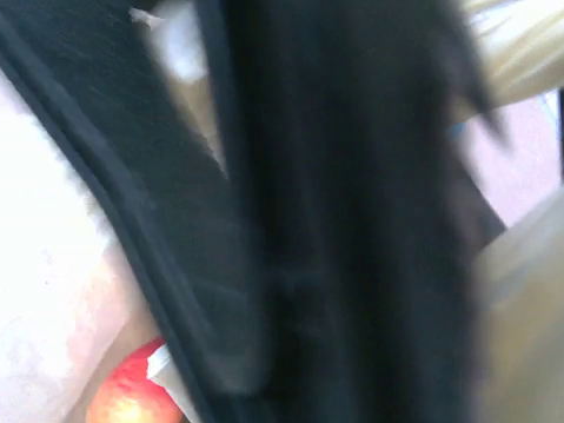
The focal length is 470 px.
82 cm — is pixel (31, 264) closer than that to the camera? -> yep
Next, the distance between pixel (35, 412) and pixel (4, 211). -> approx. 14.6 cm
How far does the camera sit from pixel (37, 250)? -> approx. 34.2 cm
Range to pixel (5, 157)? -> approx. 37.0 cm
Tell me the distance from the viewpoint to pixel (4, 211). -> approx. 34.9 cm
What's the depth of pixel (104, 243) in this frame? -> approx. 35.8 cm
